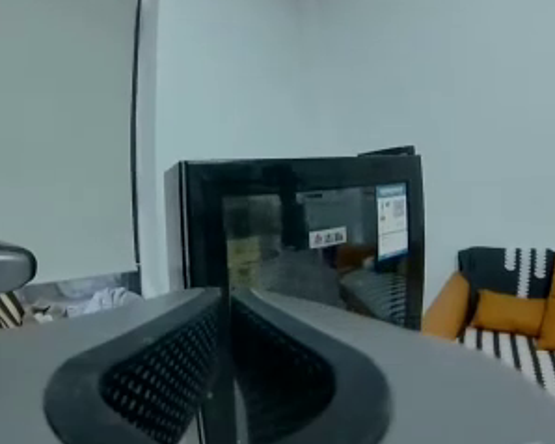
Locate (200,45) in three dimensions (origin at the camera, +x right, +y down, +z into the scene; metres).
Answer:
(-0.346, -0.803, 1.088)

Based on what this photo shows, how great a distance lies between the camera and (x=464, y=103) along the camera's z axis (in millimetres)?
1141

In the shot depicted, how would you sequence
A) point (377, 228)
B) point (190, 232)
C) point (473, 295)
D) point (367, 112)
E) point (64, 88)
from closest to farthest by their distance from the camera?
1. point (190, 232)
2. point (377, 228)
3. point (64, 88)
4. point (473, 295)
5. point (367, 112)

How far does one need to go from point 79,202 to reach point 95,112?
402 mm

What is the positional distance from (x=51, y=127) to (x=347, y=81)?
1.56 meters

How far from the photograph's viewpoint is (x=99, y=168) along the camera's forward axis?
1057 millimetres

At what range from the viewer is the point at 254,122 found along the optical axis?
1.36 m

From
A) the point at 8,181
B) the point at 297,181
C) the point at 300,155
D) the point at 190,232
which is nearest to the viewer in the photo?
the point at 190,232

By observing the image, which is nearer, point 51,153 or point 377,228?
point 377,228

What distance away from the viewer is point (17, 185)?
82.8 cm

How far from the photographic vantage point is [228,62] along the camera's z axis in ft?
3.97

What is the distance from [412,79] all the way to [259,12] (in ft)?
3.09

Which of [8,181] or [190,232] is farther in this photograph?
[8,181]

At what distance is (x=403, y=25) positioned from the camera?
121.7 centimetres

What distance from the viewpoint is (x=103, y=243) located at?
1.11 meters

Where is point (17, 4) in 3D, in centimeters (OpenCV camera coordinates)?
(-109.0, -85.7, 64.0)

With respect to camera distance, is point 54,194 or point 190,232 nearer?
point 190,232

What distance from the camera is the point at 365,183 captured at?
0.41m

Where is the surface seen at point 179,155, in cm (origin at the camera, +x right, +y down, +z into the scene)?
(-40.2, -26.4, 108.6)

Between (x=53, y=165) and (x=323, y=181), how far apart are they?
43.99 inches

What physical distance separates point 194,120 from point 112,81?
44.3 cm

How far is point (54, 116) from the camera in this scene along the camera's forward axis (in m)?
0.88

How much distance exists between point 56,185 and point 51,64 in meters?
0.53
